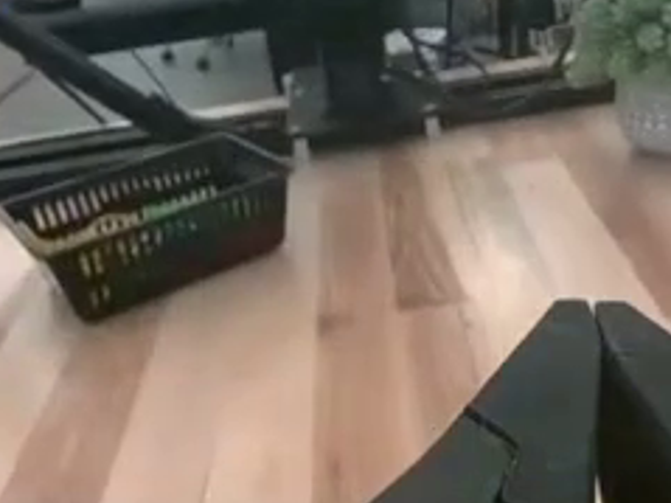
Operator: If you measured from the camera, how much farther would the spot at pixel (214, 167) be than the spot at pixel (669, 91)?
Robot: 8.7 cm.
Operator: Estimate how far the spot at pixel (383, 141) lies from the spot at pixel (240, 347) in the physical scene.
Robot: 30.1 cm.
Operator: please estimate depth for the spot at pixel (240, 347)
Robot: 50.2 cm.
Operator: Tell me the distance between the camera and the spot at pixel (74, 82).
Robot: 74.2 cm.
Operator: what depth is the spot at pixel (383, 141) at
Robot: 75.3 cm.
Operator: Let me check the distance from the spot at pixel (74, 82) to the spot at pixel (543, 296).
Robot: 43.3 cm.
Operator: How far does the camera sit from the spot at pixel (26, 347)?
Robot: 54.6 cm.
